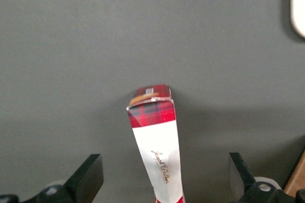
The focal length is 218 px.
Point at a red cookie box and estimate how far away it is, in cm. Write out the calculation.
Position in the image: (158, 150)
Opposite edges: (140, 155), (178, 149)
Size in the image = √((178 − 140)² + (155 − 149)²) = 38 px
Physical size ≈ 3.3 cm
Depth = focal length × physical size / size in the image = 218 × 3.3 / 38 = 18.9 cm
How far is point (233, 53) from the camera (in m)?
0.284
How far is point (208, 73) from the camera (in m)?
0.285
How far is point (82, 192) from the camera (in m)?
0.118
